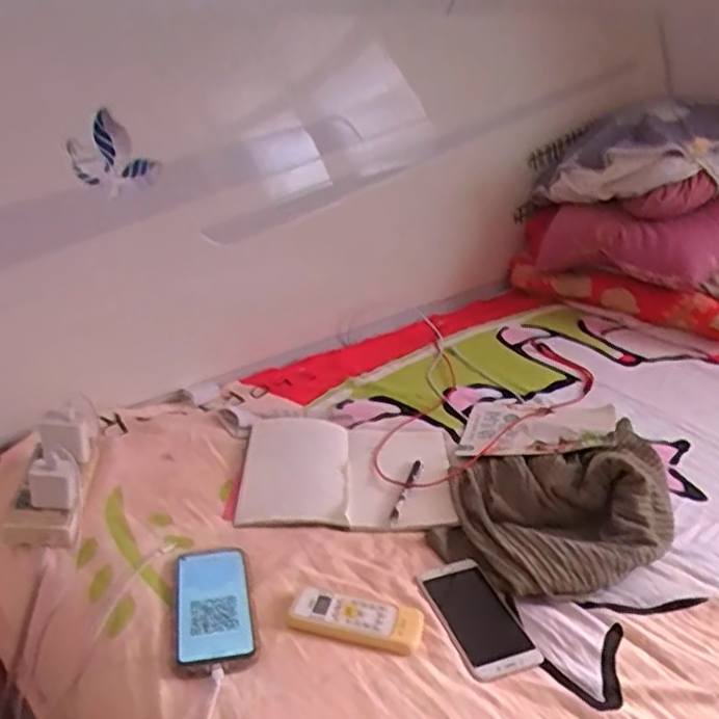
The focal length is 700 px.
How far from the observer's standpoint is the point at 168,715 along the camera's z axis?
0.611 m

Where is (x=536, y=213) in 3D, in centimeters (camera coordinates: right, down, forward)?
(38.0, -31.3, 151.1)

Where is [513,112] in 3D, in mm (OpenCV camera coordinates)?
(316, -506, 1442)

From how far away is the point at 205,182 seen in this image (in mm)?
1056

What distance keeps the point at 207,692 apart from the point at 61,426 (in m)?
0.359

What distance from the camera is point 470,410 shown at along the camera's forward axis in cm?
107.5

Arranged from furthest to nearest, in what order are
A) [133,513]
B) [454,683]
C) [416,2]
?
1. [416,2]
2. [133,513]
3. [454,683]

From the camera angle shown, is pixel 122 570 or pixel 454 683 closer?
pixel 454 683

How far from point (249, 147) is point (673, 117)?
84.8 cm

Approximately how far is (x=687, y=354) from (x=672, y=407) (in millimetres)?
187

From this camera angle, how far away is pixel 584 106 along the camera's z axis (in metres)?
1.650

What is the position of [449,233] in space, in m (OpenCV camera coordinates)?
(0.186, -0.262, 1.460)

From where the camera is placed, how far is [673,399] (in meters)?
1.088

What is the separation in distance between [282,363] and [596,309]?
619 millimetres

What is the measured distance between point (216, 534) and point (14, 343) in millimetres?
461

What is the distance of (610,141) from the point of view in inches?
52.93

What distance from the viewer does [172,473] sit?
88.5cm

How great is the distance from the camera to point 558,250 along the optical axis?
1361mm

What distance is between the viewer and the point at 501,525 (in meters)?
0.798

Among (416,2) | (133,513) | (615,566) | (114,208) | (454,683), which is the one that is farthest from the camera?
(416,2)

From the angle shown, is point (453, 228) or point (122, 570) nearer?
point (122, 570)

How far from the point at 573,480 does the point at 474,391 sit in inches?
11.63

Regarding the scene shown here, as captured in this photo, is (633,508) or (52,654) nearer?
(52,654)
